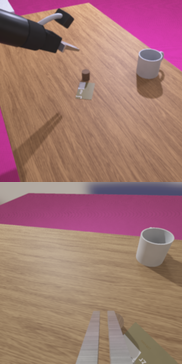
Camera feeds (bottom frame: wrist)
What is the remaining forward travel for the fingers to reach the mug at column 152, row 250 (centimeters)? Around 18.0 centimeters to go.
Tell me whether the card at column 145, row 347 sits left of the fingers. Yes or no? no
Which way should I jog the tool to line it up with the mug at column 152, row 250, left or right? Hmm, right.
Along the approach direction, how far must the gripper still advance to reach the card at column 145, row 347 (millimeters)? About 51 millimeters, forward only.
